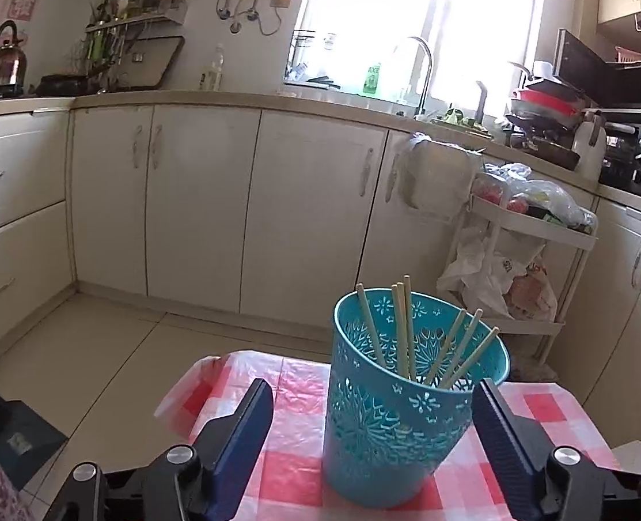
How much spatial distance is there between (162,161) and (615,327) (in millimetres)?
1457

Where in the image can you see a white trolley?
(523, 275)

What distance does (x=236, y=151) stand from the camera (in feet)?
3.274

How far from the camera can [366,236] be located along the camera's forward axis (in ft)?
3.462

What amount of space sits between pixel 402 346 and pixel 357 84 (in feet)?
4.716

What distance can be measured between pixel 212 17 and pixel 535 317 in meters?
1.758

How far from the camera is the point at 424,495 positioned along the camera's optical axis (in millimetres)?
260

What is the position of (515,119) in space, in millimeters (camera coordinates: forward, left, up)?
(856, -542, 425)

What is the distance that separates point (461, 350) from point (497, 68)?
162.0 centimetres

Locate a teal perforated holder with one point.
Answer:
(402, 408)

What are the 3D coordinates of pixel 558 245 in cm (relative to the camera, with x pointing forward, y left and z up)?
(94.8, -75.0, 6.3)

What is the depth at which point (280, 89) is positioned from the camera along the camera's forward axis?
1400 mm

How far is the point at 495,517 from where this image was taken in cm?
23.0

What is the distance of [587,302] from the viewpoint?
2.926 feet

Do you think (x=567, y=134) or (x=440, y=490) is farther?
(x=567, y=134)

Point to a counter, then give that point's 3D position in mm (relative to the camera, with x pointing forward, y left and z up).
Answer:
(258,102), at (946, 189, 454)

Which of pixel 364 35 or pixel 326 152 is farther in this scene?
pixel 364 35

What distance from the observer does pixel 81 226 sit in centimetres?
111.3

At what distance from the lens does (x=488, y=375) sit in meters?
0.225

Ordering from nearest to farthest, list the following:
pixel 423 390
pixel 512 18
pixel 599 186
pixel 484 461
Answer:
pixel 423 390
pixel 484 461
pixel 599 186
pixel 512 18
